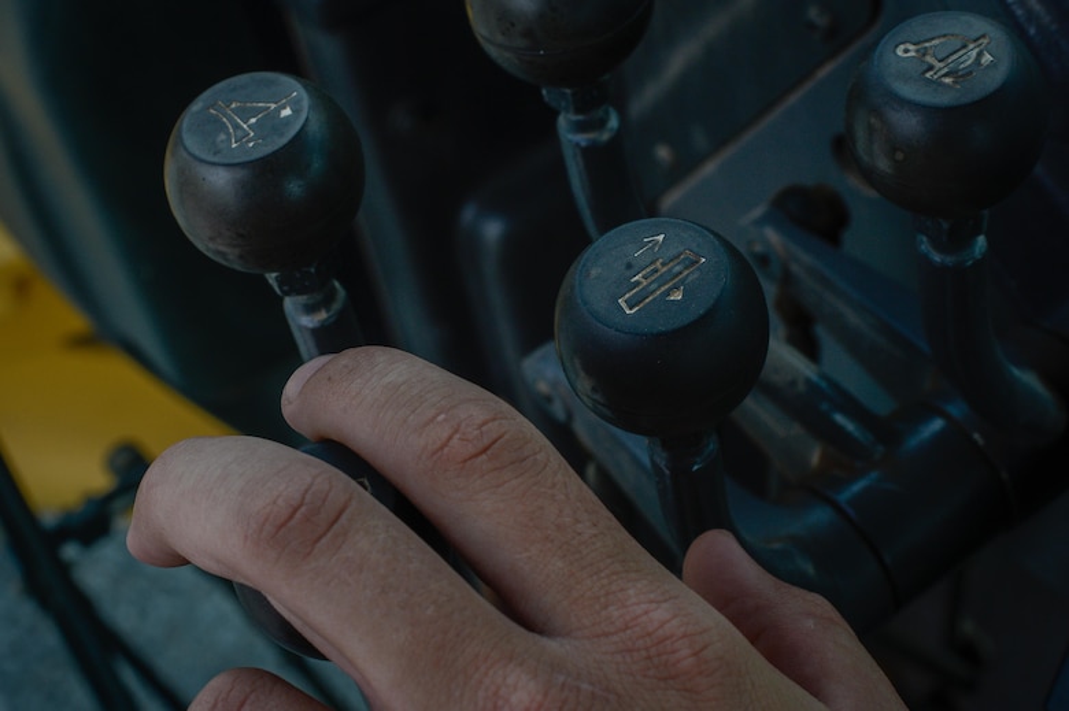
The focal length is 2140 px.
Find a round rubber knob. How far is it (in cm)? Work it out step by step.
Pixel: (661, 328)
Opposite edges: (639, 221), (685, 434)
Size in the image = √((685 - 639)² + (434 - 221)²) = 218 px
Real size ≈ 4.1 cm
Depth = focal length · real size / size in the image = 2140 · 4.1 / 218 = 40.2 cm
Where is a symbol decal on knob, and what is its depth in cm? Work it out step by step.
Pixel: (953, 59)
Opposite edges: (895, 52), (994, 58)
Size in the image = √((994 - 895)² + (58 - 52)²) = 99 px
Real size ≈ 2.0 cm
Depth = focal length · real size / size in the image = 2140 · 2.0 / 99 = 43.2 cm
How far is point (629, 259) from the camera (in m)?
0.408
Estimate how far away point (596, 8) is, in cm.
44.7
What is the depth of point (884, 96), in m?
0.426
